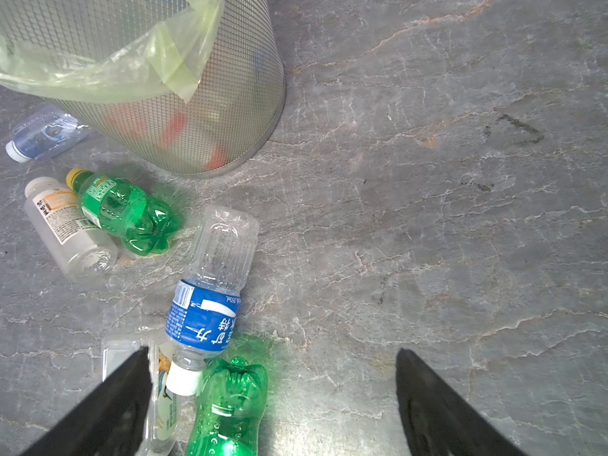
A vertical line starts at the photo's centre and slides sideways. To reach a side edge without ever crossing the back green bottle seen at (x=134, y=216), which way should it slide, left or right?
=> right
If the gripper visits the white-labelled bottle seen at (x=81, y=246) and then comes home, is the homeward part of the trip rightward as seen from the wrist camera?
=> yes
